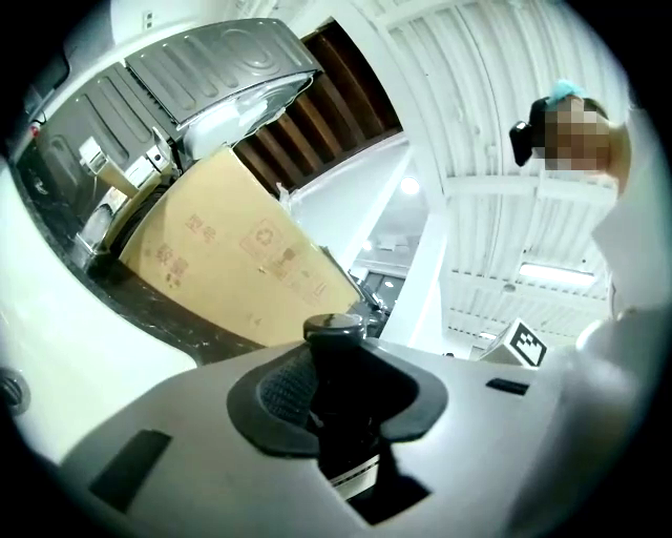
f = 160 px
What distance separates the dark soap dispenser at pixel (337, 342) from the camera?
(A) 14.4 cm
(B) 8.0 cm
(B)
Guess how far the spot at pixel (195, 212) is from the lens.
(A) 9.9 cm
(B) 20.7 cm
(B)
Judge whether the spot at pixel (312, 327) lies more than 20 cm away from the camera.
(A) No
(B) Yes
(A)
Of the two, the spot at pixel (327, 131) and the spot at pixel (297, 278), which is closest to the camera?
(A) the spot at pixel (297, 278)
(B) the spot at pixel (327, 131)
(A)
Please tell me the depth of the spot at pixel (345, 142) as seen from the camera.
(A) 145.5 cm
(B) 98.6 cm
(A)
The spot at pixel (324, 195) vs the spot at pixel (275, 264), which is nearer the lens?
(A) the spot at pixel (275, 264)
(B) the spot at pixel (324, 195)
(A)
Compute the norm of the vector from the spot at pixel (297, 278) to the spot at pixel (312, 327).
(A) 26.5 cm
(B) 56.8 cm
(A)
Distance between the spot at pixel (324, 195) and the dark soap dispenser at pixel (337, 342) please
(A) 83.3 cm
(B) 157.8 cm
(B)
